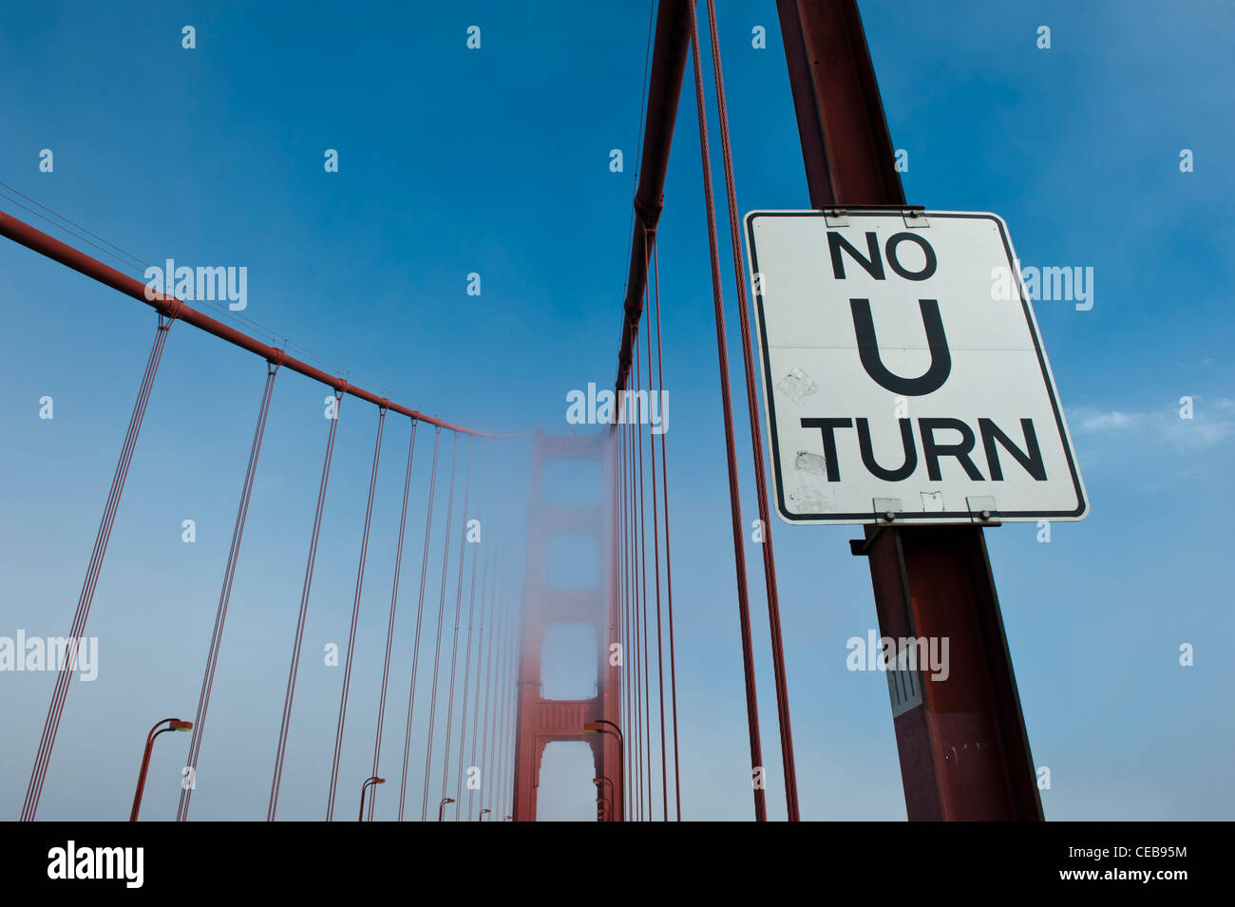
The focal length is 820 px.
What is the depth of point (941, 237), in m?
1.685
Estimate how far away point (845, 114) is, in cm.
196.2
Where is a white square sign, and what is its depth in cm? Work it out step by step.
Location: (904, 370)
Opposite edges: (778, 213), (1023, 519)
Span in the image = √((1023 - 778)² + (519 - 213)²) = 392 px
Actual span ≈ 75.0 cm
Depth = focal length × actual span / span in the image = 820 × 75.0 / 392 = 156.9 cm
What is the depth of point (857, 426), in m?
1.538
